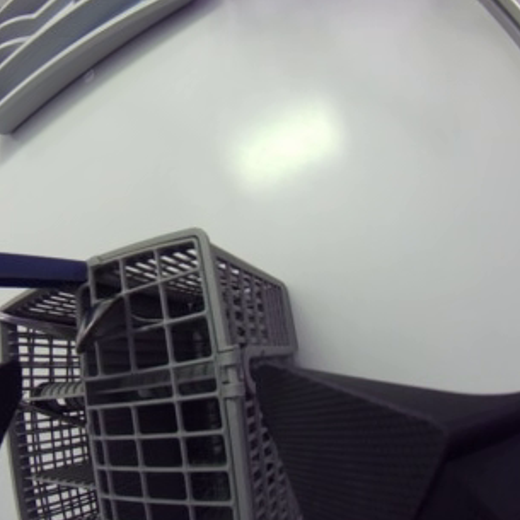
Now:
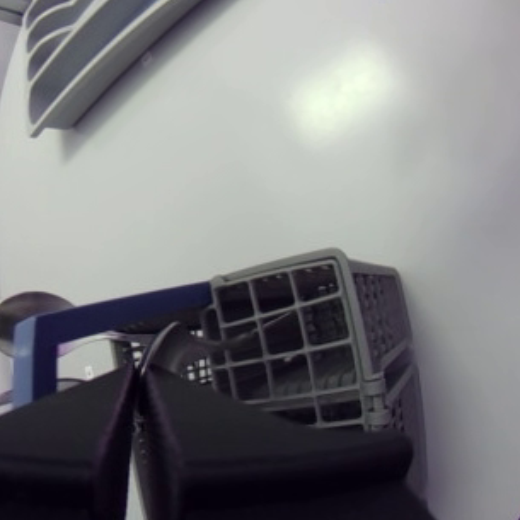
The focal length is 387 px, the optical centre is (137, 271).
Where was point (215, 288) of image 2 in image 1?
[91, 267]
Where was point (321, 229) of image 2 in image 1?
[221, 245]
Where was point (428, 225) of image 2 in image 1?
[327, 247]
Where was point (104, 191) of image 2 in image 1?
[28, 197]
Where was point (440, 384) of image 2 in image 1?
hidden
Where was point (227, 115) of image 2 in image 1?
[150, 133]
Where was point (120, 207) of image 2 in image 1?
[39, 212]
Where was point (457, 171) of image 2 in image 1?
[363, 197]
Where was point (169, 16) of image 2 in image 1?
[117, 37]
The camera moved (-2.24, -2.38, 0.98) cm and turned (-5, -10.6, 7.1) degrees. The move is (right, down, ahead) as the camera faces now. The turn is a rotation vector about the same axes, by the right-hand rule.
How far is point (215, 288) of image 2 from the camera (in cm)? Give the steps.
Match in image 1: (91, 267)
Lens distortion: small
With the camera's turn undone = (91, 267) rotated by (5, 10.6, -7.1) degrees = (160, 234)
Shift in x = 160 - 215 = -55 px
Pixels from centre = 160 - 137 = 23 px
Depth = (focal length * move right - pixels from centre * move ahead) / shift = (387 * (-2.24) - 23 * 0.98) / (-55) = (-866.88 - 22.54) / (-55) = -889.42 / (-55) = 16.2 cm
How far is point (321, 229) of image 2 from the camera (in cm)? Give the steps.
Match in image 1: (221, 245)
Lens distortion: too large to triangulate
Depth by eye ~ 24.8 cm
